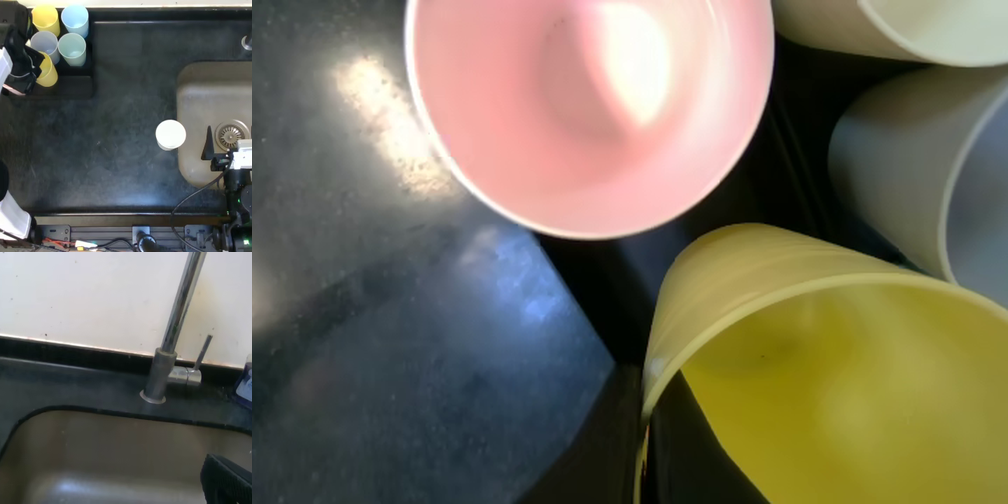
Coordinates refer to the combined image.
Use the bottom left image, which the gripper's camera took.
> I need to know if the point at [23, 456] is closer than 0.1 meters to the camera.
No.
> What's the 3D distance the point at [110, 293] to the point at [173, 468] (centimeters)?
29.6 centimeters.
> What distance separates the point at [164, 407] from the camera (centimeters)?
37.5 centimeters.
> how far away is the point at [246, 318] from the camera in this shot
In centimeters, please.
44.8 centimeters.
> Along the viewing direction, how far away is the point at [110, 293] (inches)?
15.9 inches.
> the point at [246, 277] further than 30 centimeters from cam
Yes.
